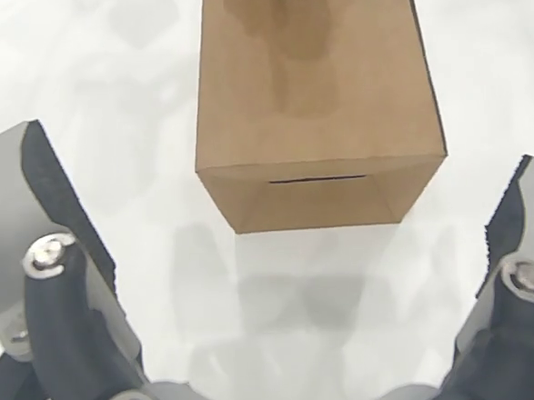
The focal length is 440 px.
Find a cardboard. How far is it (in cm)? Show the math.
Pixel: (317, 104)
Edge pixels: (199, 91), (429, 79)
Size in the image = sqrt((429 - 199)^2 + (91 - 79)^2) = 230 px
Real size: about 8.0 cm
Depth = focal length * real size / size in the image = 440 * 8.0 / 230 = 15.3 cm
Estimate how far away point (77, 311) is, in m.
0.071
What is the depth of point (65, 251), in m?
0.078
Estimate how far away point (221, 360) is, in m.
0.184
